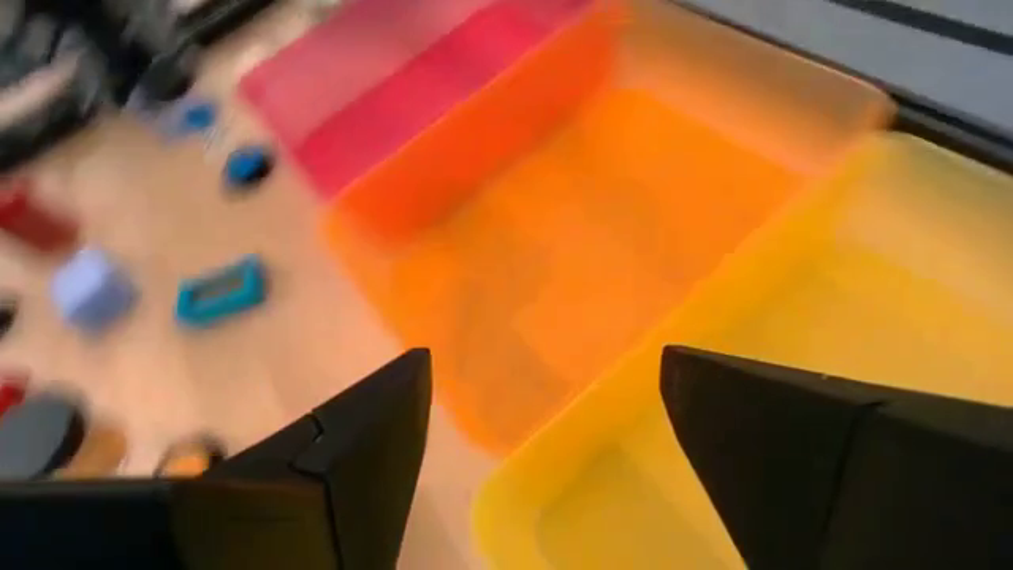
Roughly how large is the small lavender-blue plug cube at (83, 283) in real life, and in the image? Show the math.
Actual span ≈ 5.5 cm
Endpoints: (66, 265), (115, 318)
Span in the image = √((115 − 66)² + (318 − 265)²) = 72 px
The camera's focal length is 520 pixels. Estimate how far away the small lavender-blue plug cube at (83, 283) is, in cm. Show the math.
Depth = focal length × actual span ÷ span in the image = 520 × 5.5 ÷ 72 = 39.7 cm
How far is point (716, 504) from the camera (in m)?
0.087
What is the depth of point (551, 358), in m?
0.291
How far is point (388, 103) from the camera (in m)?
0.446
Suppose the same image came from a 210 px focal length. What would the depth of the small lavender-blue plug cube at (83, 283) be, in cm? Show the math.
Depth = focal length × actual span ÷ span in the image = 210 × 5.5 ÷ 72 = 16.0 cm
